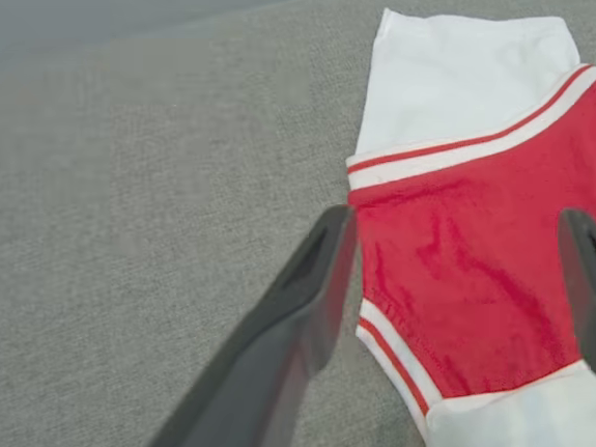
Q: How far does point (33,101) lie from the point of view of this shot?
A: 0.335m
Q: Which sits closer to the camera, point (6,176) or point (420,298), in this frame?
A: Point (420,298)
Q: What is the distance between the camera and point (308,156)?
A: 0.279m
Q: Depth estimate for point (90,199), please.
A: 0.292m
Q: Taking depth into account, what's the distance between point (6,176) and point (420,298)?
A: 0.228m
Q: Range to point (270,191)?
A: 0.274m
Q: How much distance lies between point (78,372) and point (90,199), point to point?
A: 0.087m
